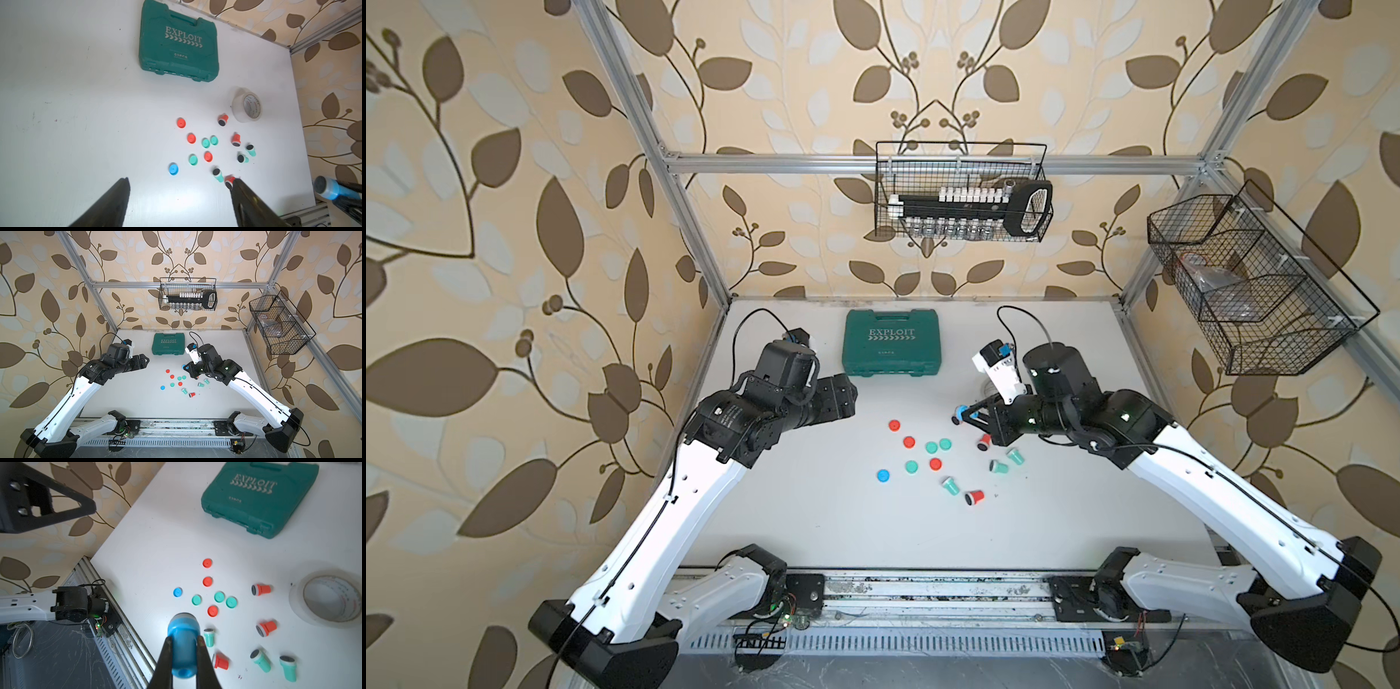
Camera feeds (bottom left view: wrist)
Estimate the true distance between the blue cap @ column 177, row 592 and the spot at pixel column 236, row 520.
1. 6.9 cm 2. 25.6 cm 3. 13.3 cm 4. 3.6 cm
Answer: 2. 25.6 cm
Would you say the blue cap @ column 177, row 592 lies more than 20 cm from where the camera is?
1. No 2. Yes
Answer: 2. Yes
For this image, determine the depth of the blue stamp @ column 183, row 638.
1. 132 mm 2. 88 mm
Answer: 2. 88 mm
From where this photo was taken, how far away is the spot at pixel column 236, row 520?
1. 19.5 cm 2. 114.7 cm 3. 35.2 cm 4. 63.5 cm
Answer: 3. 35.2 cm
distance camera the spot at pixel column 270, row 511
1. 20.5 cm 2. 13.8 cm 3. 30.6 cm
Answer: 3. 30.6 cm
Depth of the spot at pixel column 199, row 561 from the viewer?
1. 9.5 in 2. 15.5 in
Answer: 2. 15.5 in
